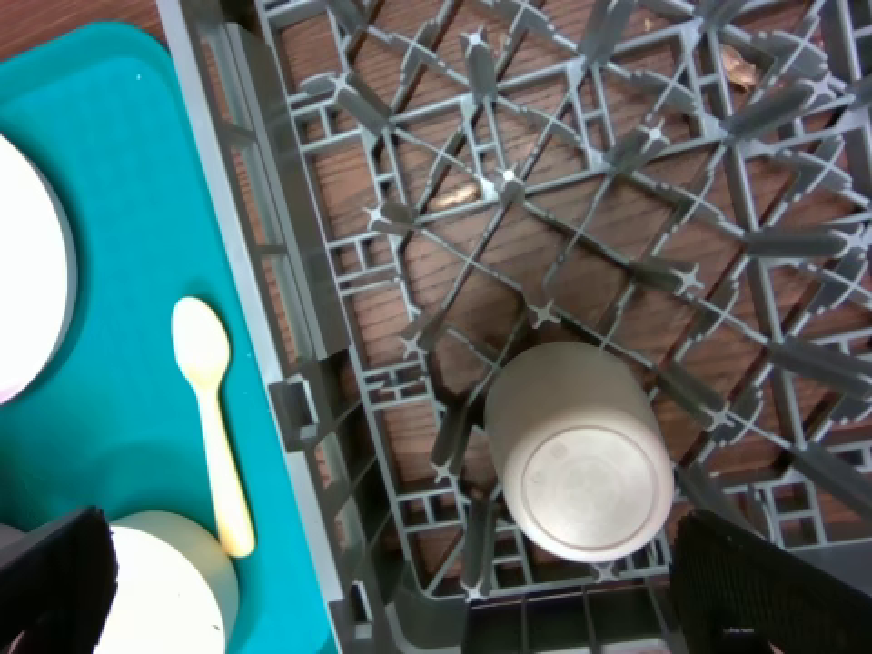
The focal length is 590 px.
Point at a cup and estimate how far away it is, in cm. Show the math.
Location: (571, 427)
Edge pixels: (499, 478), (656, 426)
Apparent size = √((656 − 499)² + (478 − 426)²) = 165 px
Real size ≈ 5.6 cm
Distance = focal length × real size / apparent size = 590 × 5.6 / 165 = 20.0 cm
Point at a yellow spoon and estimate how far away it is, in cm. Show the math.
Location: (197, 327)
Edge pixels: (189, 298), (250, 552)
Apparent size = √((250 − 189)² + (552 − 298)²) = 261 px
Real size ≈ 15.7 cm
Distance = focal length × real size / apparent size = 590 × 15.7 / 261 = 35.5 cm
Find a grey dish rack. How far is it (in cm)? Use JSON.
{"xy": [858, 53], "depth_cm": 25.6}
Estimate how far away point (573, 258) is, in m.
0.30
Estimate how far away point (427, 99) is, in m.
0.30
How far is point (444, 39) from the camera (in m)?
0.30
